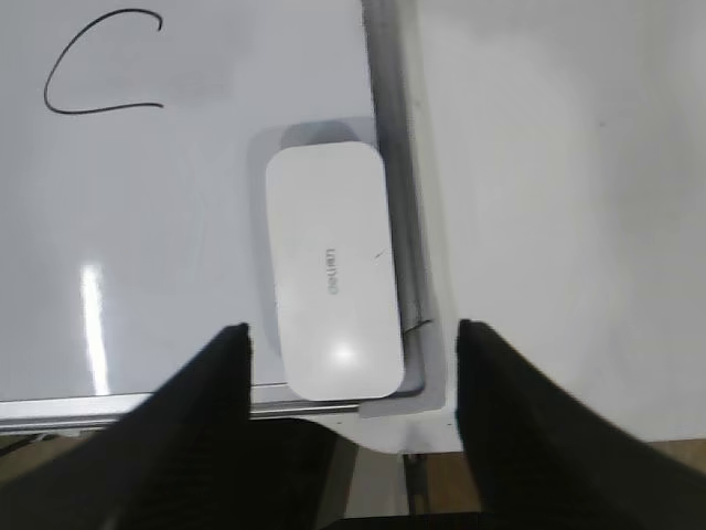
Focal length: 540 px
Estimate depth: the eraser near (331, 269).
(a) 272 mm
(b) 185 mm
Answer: a
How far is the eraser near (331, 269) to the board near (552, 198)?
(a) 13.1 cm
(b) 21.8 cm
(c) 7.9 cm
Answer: a
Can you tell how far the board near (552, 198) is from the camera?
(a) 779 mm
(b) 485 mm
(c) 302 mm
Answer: c
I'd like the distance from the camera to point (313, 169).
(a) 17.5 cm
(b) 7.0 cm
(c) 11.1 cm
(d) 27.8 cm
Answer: d
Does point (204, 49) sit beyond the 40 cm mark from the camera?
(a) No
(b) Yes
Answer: a
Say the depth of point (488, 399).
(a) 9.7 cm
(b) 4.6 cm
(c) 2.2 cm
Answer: a
